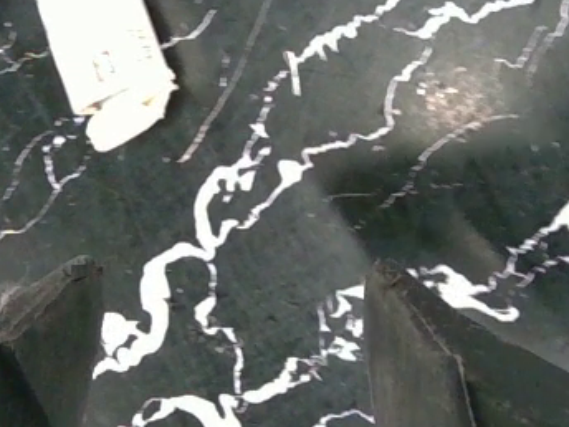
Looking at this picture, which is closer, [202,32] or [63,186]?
[202,32]

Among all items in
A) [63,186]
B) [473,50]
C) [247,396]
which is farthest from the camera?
[63,186]

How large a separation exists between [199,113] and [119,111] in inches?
0.94

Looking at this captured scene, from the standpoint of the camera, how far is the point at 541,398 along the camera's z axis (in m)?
0.076

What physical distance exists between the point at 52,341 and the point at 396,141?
10.6cm

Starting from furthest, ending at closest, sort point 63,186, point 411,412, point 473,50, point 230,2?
1. point 63,186
2. point 230,2
3. point 473,50
4. point 411,412

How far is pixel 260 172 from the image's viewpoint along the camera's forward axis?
0.210 m

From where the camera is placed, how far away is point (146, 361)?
0.252 m

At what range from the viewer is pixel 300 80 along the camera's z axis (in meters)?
0.197

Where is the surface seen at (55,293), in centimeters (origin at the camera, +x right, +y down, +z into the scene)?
(-3.8, 1.3, 11.9)

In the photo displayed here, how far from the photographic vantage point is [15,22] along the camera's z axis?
0.815ft

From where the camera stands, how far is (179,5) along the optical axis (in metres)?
0.212

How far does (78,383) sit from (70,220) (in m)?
0.136

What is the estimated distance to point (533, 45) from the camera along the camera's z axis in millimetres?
165

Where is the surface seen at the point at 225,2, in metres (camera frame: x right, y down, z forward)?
(-0.017, -0.060, 0.203)

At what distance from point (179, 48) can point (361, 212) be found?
0.075 metres

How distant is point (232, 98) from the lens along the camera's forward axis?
0.210 m

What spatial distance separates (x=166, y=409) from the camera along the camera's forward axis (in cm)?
25.2

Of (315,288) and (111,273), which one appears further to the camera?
(111,273)

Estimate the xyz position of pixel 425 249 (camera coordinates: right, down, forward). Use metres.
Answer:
(0.037, 0.009, 0.189)

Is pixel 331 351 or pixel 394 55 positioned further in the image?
pixel 331 351

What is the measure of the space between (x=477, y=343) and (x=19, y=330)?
0.064 meters

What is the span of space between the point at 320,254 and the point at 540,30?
83mm
